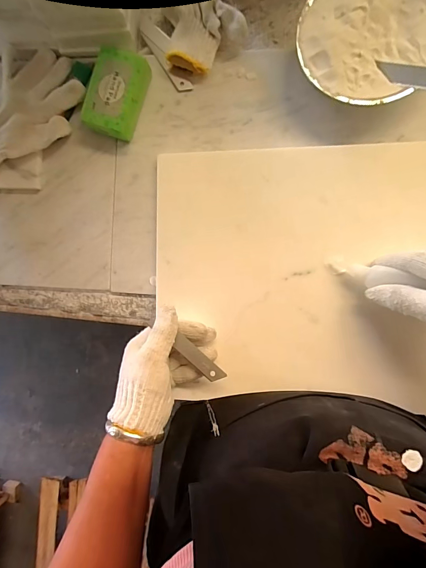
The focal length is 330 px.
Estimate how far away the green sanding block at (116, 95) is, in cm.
40.8
